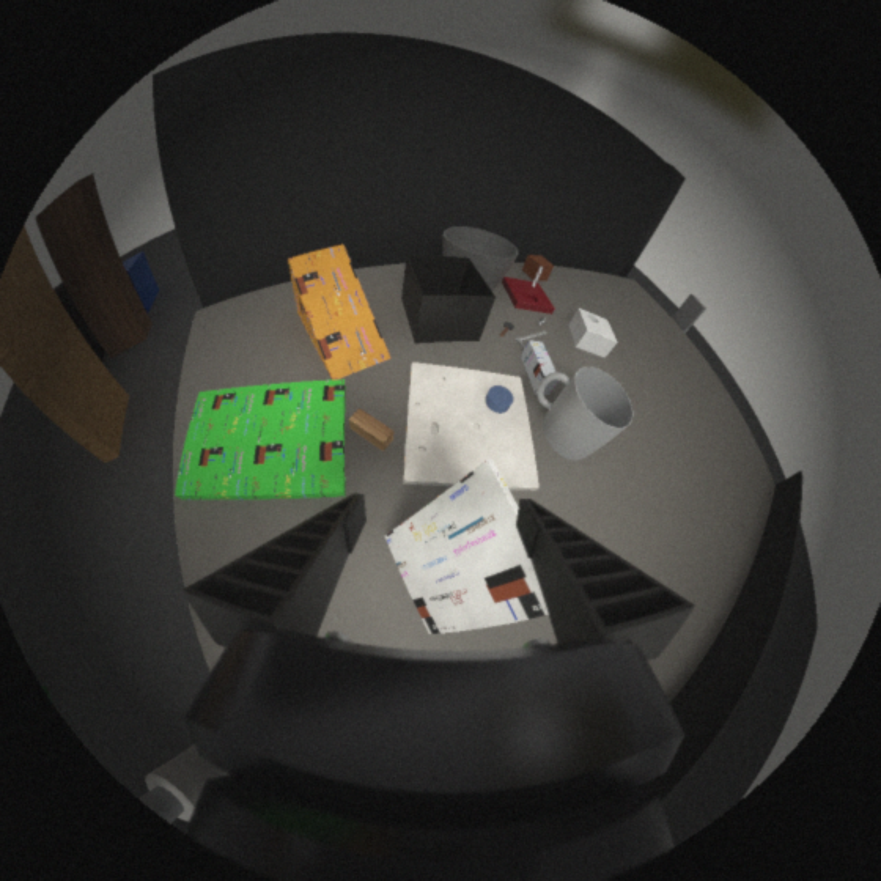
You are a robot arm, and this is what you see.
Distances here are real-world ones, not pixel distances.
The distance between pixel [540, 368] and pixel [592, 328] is 203 millimetres.
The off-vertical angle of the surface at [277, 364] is 90 deg.
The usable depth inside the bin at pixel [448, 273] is 92 millimetres.
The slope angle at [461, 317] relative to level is 90 deg.
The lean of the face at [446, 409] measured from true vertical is 90 deg.
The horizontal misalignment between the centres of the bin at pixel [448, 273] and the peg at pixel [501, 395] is 203 millimetres.
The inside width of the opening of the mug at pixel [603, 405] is 95 millimetres.
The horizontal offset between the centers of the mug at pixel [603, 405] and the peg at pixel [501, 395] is 123 millimetres.
